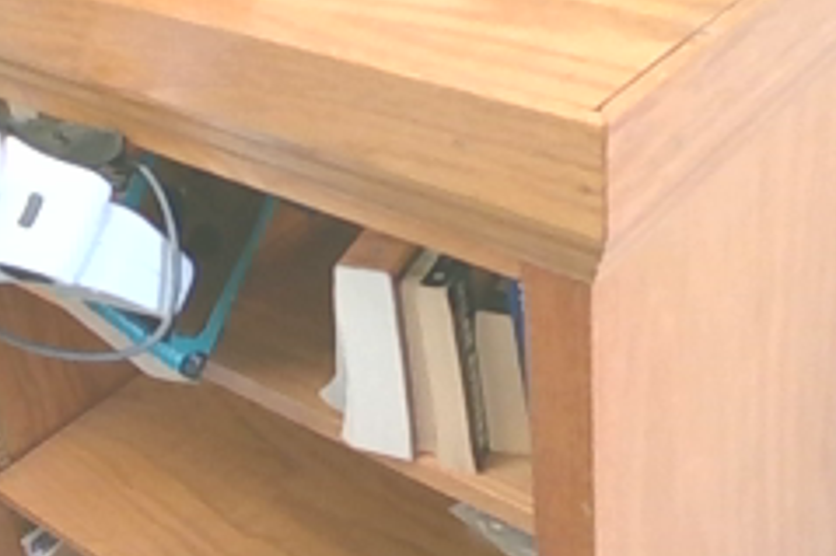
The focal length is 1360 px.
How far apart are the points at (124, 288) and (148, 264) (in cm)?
2.1
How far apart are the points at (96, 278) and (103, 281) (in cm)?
0.4
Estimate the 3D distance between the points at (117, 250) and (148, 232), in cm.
2.2
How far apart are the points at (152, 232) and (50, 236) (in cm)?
6.1
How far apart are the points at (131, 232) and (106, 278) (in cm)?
2.9
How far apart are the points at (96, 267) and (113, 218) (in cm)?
3.0
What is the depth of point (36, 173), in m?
0.754
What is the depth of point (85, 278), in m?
0.750
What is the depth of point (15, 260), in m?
0.740
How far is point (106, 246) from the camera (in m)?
0.754
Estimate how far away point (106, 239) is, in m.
0.755
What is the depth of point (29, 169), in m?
0.756
